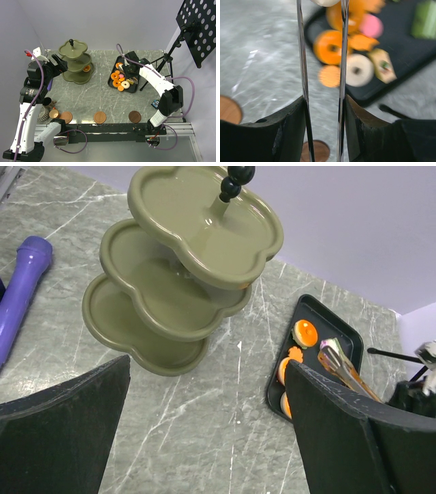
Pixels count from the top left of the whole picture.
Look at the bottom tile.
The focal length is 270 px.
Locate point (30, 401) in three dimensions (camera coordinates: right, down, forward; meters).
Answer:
(-0.060, 0.022, 0.084)

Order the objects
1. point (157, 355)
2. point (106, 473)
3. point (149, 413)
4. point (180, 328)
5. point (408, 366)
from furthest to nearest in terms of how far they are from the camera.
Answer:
point (408, 366)
point (157, 355)
point (149, 413)
point (106, 473)
point (180, 328)

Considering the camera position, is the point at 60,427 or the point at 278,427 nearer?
the point at 60,427

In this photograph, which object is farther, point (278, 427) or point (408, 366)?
point (408, 366)

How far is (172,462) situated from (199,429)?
0.236 feet

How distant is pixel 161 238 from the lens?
0.280m

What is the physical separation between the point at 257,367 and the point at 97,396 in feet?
1.672

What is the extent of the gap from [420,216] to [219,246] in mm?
551

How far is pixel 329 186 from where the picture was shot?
1.810 feet

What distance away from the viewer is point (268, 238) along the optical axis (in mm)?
365

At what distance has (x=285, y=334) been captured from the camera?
66.5 centimetres

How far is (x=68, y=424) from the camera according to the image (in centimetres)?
8.9

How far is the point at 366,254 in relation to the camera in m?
0.710

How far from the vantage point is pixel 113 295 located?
19.69 inches

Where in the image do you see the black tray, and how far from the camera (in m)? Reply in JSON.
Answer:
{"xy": [334, 326], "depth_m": 0.755}

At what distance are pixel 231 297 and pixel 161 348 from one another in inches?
6.69

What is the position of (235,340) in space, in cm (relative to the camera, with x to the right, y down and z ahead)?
(4.2, 2.0, 59.5)

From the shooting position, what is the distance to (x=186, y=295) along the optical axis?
410 millimetres
